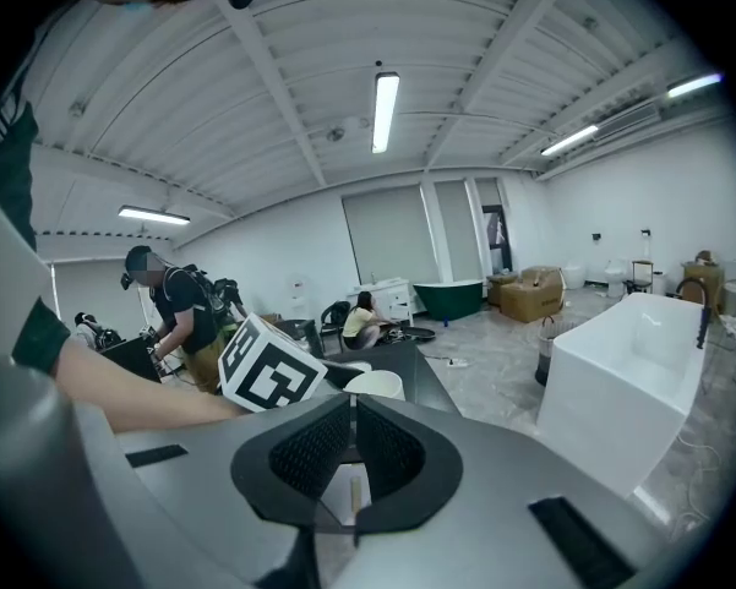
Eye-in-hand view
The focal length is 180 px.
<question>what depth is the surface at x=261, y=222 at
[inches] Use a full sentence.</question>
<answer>The surface at x=261, y=222 lies at roughly 123.9 inches from the camera.</answer>
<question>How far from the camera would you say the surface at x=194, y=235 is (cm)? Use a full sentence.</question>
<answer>The distance from the camera to the surface at x=194, y=235 is 294.1 centimetres.</answer>
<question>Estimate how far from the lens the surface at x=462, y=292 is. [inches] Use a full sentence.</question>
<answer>The distance from the camera to the surface at x=462, y=292 is 109.7 inches.</answer>
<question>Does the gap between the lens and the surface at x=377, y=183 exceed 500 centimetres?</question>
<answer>no</answer>
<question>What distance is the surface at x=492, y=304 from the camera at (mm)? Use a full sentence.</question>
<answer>The z-distance from the camera to the surface at x=492, y=304 is 3072 millimetres.</answer>
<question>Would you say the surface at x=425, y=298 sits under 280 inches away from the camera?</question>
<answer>yes</answer>
